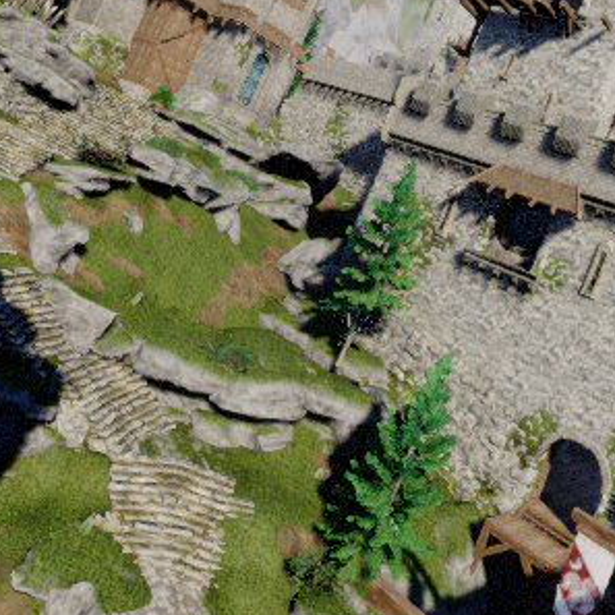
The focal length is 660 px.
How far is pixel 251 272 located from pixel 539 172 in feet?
54.6

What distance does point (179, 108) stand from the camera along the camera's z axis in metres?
43.3

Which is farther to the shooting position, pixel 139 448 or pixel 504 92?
pixel 504 92

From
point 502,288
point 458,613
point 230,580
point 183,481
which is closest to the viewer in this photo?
point 230,580

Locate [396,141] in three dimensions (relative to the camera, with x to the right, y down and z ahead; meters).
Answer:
(5.12, -9.55, 36.58)

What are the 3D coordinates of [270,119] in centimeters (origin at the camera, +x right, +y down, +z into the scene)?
(-270, -1394, 4748)

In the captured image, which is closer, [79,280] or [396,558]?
[396,558]

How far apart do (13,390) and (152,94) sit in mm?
24498

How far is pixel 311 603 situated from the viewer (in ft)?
78.2

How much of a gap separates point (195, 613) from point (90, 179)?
1833 centimetres

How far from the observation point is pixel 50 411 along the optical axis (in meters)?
24.0

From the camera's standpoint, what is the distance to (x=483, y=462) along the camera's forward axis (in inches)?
1230

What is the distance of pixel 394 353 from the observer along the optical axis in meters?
34.7

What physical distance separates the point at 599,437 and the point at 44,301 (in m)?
23.0

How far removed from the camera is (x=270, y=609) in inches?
932

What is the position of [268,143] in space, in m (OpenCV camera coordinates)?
(-2.82, -12.16, 47.86)

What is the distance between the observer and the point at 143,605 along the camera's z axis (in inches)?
854

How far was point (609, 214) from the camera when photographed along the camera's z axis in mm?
28814

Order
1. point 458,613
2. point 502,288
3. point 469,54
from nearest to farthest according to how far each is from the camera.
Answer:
1. point 458,613
2. point 502,288
3. point 469,54

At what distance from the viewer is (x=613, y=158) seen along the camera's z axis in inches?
1106

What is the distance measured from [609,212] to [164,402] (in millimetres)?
20822

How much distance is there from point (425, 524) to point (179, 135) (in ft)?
89.5

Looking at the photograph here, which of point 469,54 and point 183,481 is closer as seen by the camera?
point 183,481
